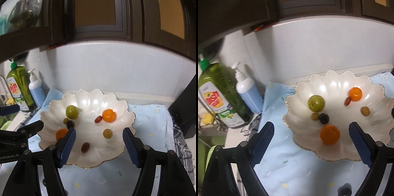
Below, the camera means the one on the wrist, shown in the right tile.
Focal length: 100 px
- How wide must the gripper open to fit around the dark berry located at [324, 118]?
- 2.9cm.
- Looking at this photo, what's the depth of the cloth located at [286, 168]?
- 18.4cm.
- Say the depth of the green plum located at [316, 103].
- 27.0cm.
